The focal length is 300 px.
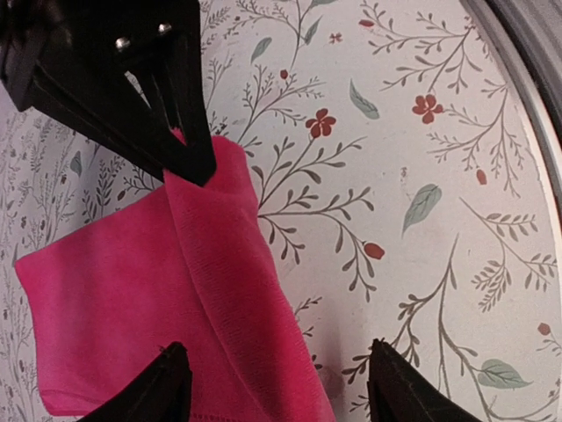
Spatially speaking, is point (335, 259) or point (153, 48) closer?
point (153, 48)

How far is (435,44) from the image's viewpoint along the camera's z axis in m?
0.16

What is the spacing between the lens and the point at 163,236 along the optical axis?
168 millimetres

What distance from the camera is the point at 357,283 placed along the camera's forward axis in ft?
0.46

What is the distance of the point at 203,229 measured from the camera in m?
0.11

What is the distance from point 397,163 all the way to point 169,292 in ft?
0.47

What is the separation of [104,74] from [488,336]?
19.0 centimetres

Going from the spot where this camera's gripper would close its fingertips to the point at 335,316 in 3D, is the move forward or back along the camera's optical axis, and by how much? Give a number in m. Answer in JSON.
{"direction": "forward", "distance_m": 0.047}

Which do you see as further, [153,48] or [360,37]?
[360,37]

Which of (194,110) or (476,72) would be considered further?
(476,72)

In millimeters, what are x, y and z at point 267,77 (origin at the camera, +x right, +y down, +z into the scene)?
(-7, -87, 190)

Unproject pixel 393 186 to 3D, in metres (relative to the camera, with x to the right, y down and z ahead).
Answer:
(0.059, -0.010, 0.146)

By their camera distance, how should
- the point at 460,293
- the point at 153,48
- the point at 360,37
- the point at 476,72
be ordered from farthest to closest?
the point at 360,37, the point at 476,72, the point at 460,293, the point at 153,48

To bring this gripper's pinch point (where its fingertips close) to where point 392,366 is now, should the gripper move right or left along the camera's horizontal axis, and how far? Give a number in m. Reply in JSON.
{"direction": "right", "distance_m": 0.033}

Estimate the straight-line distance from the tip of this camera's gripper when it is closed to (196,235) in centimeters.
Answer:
5.5

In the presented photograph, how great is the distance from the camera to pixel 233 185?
134mm

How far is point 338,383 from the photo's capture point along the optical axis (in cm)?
13.1

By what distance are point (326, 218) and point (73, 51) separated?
0.13m

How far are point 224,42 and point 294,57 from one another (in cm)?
6.8

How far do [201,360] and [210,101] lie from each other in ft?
0.55

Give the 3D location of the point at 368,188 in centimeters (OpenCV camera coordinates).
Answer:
(4.7, -0.9, 15.1)

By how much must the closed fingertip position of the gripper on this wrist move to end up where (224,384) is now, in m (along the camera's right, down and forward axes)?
(-0.029, 0.041, 0.043)

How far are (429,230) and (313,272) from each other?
6.3 cm

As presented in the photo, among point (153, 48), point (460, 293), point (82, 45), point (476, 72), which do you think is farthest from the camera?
point (476, 72)

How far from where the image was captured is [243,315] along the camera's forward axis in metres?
0.11

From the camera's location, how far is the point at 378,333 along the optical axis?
131 millimetres

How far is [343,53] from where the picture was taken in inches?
6.90
